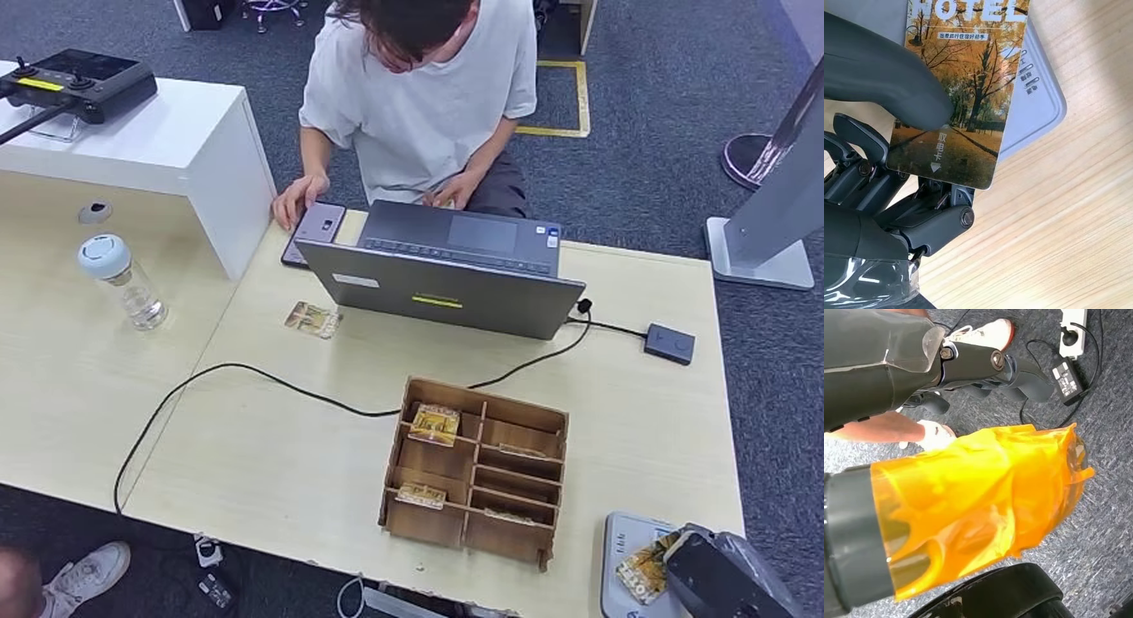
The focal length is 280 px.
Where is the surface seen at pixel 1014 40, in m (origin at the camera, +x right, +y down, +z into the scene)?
(0.015, -0.049, 0.121)

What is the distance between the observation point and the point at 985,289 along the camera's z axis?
281 mm

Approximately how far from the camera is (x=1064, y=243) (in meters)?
0.267

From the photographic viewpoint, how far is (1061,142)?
0.754 feet

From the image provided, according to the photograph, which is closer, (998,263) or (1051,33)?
(1051,33)

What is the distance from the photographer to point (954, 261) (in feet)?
0.870

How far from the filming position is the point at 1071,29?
0.653 ft

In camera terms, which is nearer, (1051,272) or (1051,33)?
(1051,33)

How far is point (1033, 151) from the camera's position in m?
0.230

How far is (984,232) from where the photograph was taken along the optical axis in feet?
0.837

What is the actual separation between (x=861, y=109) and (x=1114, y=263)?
0.274 m

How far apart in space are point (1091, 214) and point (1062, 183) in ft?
0.143

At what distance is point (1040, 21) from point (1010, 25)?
86 millimetres

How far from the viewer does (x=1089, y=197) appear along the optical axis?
0.252 m

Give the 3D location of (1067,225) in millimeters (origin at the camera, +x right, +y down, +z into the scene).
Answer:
(79, 64, 260)

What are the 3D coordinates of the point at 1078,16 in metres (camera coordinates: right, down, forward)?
(0.067, -0.093, 0.196)

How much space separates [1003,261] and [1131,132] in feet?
0.517

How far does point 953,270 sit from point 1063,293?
0.116m

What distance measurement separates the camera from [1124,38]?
0.206 metres
